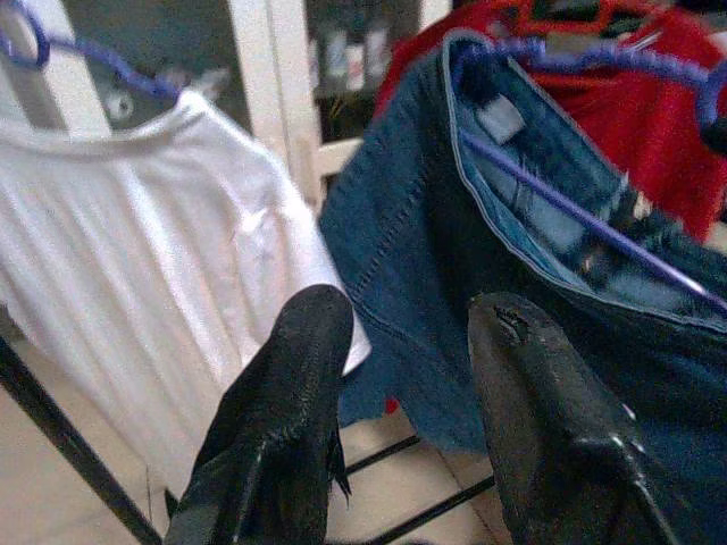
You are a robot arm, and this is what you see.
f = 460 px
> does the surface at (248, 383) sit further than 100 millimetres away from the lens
nope
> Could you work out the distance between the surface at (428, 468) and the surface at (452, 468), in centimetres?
Looks like 4.8 centimetres.
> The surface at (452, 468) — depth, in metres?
Estimated at 0.928 metres.
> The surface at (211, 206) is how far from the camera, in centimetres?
Depth: 28.3 centimetres.
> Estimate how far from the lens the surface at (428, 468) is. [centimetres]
Maybe 92.9 centimetres.
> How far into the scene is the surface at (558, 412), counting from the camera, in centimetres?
The surface at (558, 412) sits about 6.2 centimetres away.
